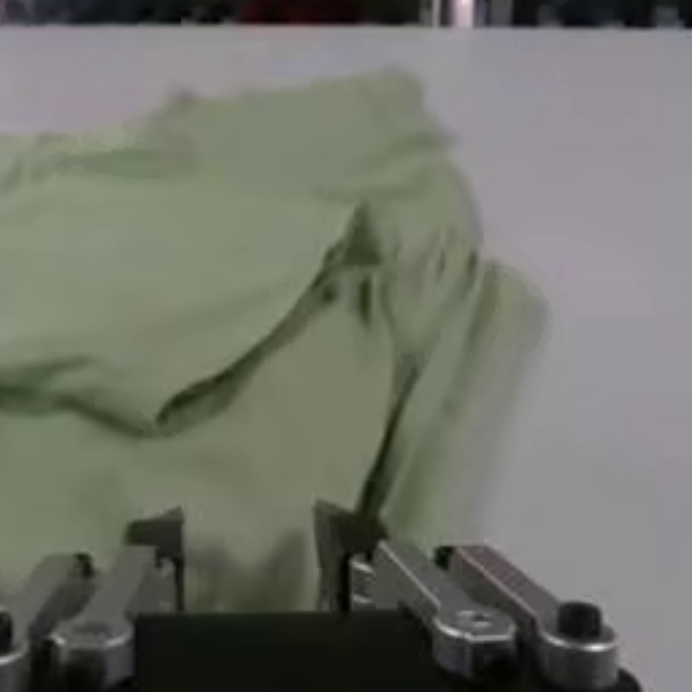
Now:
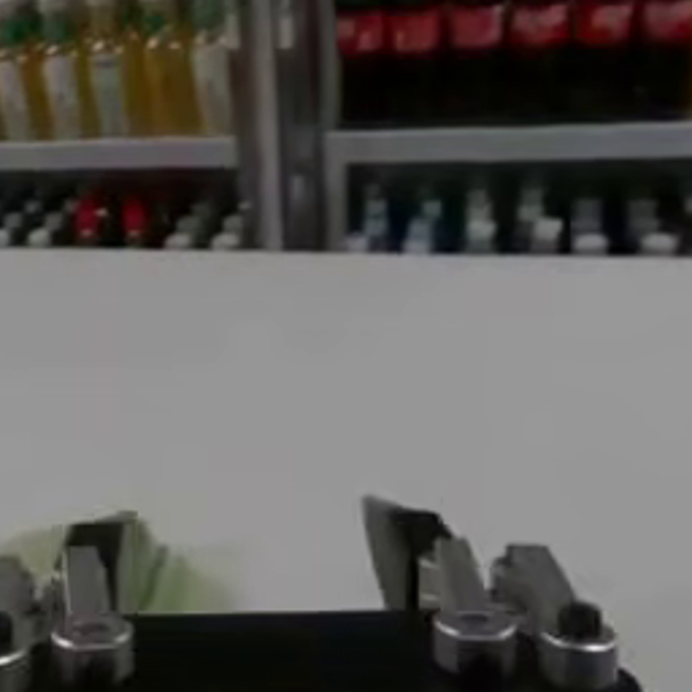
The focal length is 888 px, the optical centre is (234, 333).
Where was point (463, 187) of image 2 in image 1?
[652, 2]
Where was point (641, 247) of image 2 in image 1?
out of view
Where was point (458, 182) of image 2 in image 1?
out of view
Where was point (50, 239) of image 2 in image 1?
hidden
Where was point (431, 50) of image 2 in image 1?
out of view
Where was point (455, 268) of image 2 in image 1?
out of view
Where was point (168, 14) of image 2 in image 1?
out of view
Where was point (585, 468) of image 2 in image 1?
out of view
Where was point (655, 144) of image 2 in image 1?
out of view
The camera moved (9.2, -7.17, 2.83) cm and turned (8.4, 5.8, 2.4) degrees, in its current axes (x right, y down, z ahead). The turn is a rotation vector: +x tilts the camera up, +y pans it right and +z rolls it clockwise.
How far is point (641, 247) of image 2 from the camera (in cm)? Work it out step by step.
Same point in image 1: out of view, so can't triangulate
Depth by eye ≈ 110.6 cm
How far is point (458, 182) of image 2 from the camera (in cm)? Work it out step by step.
Same point in image 1: out of view, so can't triangulate
Depth by eye ≈ 131.3 cm
